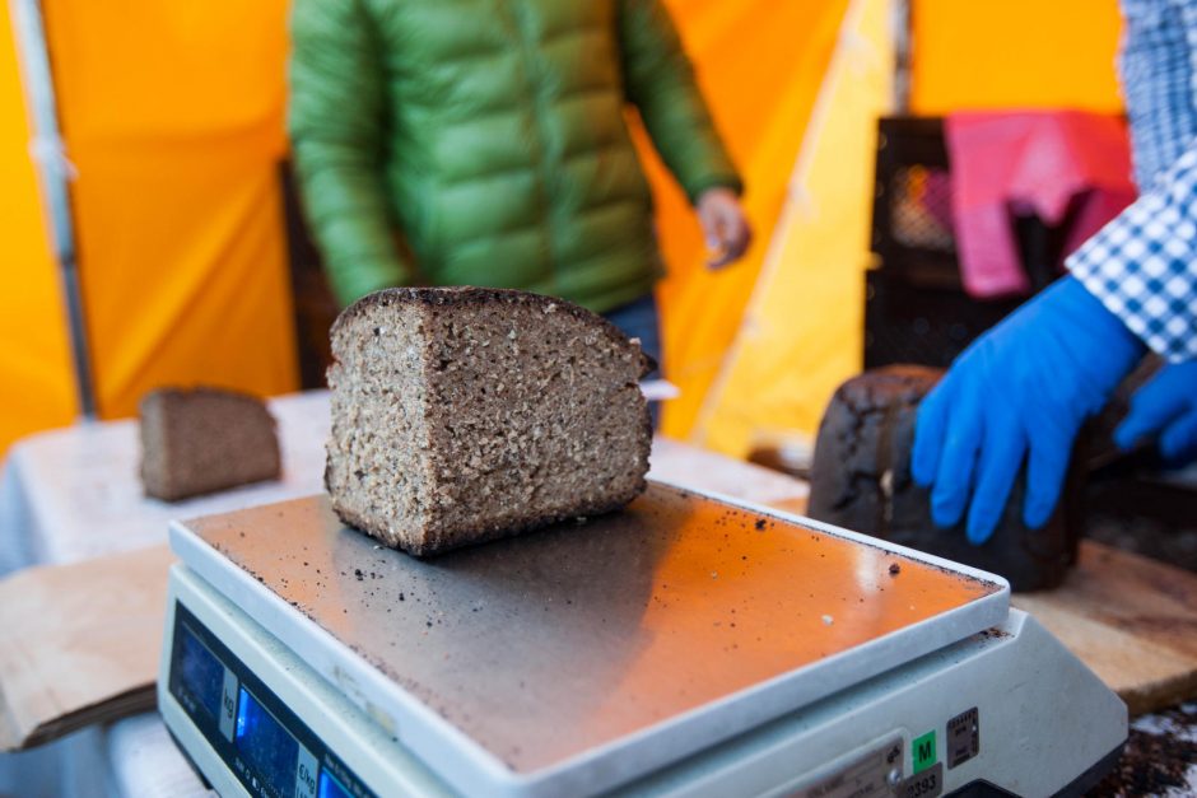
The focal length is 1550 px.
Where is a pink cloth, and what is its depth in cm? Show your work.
Position in the image: (1029, 185)
Endpoints: (958, 238), (1118, 121)
Span in the image = √((1118 - 958)² + (238 - 121)²) = 198 px
True span ≈ 21.4 cm
Distance = focal length · true span / span in the image = 1550 · 21.4 / 198 = 167.5 cm
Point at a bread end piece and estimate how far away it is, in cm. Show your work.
Position in the image: (204, 442)
Endpoints: (141, 443), (278, 441)
Span in the image = √((278 - 141)² + (443 - 441)²) = 137 px
True span ≈ 10.7 cm
Distance = focal length · true span / span in the image = 1550 · 10.7 / 137 = 121.1 cm
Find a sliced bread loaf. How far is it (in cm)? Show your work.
Position in the image: (480, 415)
Endpoints: (332, 423), (646, 410)
Span in the image = √((646 - 332)² + (423 - 410)²) = 314 px
True span ≈ 15.9 cm
Distance = focal length · true span / span in the image = 1550 · 15.9 / 314 = 78.5 cm
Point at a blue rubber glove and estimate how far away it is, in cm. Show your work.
Position in the image: (1018, 407)
Endpoints: (934, 519), (1099, 303)
Span in the image = √((1099 - 934)² + (519 - 303)²) = 272 px
True span ≈ 16.7 cm
Distance = focal length · true span / span in the image = 1550 · 16.7 / 272 = 95.2 cm
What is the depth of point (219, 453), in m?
1.218
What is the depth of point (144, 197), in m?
1.861
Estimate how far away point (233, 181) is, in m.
1.948
